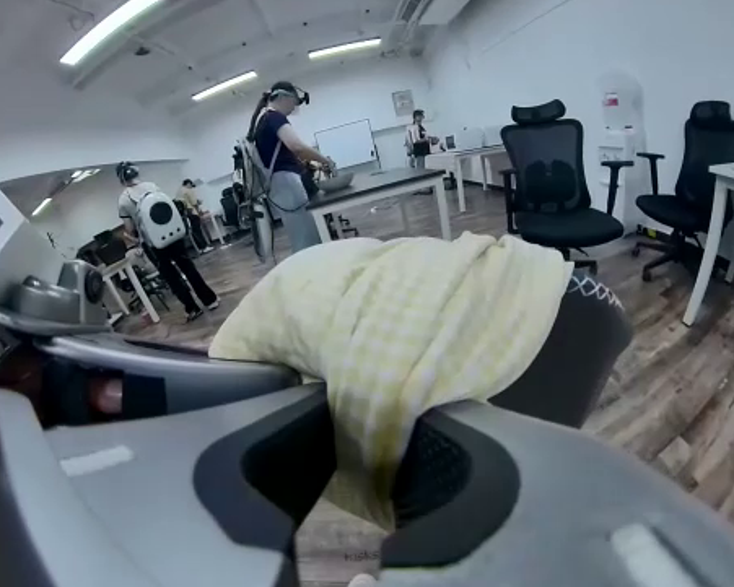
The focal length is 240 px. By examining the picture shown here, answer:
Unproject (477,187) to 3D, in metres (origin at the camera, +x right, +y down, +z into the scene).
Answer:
(1.914, -1.782, 3.762)

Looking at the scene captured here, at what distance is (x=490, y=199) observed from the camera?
3.045 meters

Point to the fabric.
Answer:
(402, 326)

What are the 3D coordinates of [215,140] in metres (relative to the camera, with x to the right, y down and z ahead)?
(-3.187, -3.111, 4.047)

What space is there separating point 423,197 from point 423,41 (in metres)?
3.423

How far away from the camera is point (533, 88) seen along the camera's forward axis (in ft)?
6.071

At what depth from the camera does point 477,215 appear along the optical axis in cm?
261.1

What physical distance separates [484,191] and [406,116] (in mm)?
2510

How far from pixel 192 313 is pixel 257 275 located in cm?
79.6

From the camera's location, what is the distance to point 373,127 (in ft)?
14.404

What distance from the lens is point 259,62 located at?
3098mm

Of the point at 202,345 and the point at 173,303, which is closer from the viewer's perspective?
the point at 202,345

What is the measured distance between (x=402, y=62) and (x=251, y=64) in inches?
120.46

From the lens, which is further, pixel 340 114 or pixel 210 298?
pixel 340 114

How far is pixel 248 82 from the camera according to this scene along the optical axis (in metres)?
3.580

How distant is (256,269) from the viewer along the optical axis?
2.834 metres

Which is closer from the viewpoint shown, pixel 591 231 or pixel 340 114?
pixel 591 231

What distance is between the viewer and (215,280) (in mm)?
2833
